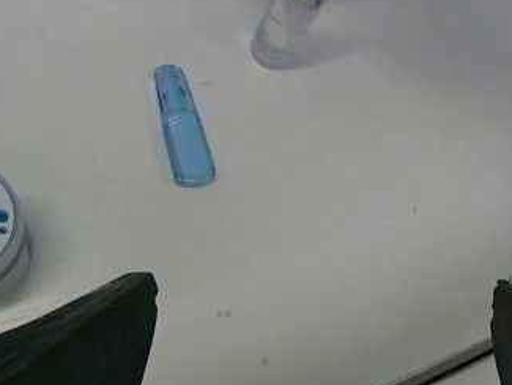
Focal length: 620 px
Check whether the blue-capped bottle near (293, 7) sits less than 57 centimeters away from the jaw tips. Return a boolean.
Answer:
true
